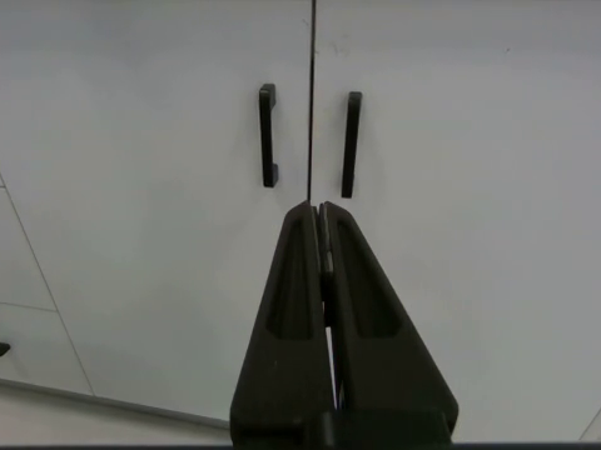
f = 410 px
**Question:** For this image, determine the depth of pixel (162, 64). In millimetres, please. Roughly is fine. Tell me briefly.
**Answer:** Maybe 385 millimeters.

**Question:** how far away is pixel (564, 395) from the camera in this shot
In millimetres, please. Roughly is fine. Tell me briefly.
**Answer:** The depth is 529 millimeters.

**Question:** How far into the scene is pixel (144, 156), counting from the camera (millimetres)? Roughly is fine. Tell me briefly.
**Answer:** The camera is 442 millimeters from pixel (144, 156).

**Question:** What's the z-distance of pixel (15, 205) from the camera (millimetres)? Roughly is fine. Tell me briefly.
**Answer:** 513 millimeters, roughly.

